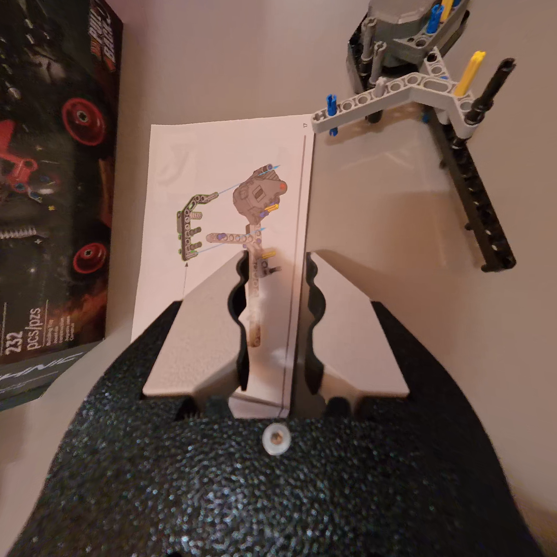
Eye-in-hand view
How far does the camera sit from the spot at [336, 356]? 3 inches, roughly.
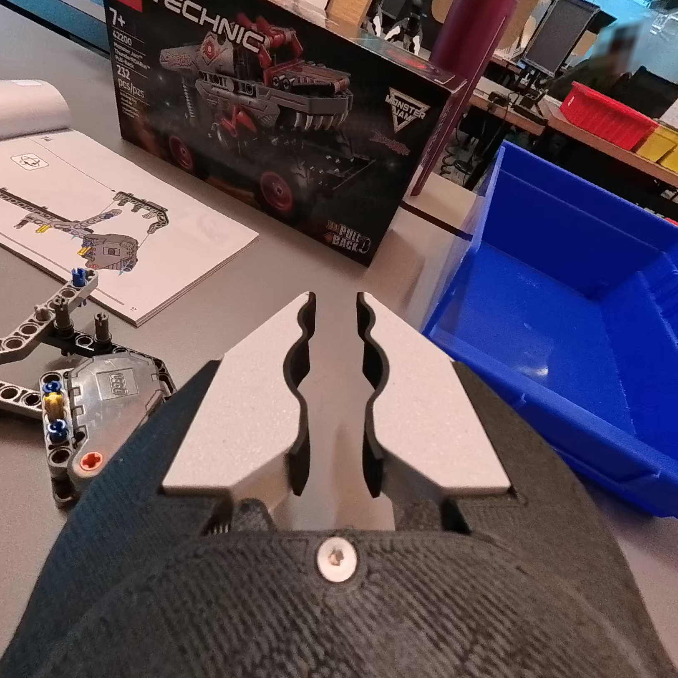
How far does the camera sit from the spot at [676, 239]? 13 inches, roughly.
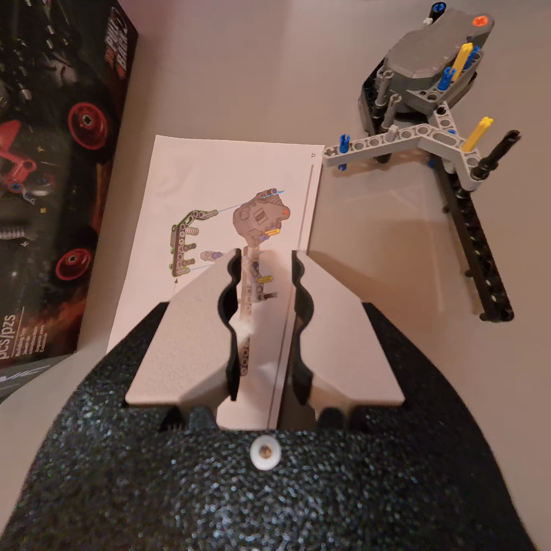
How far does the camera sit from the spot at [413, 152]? 7 inches, roughly.
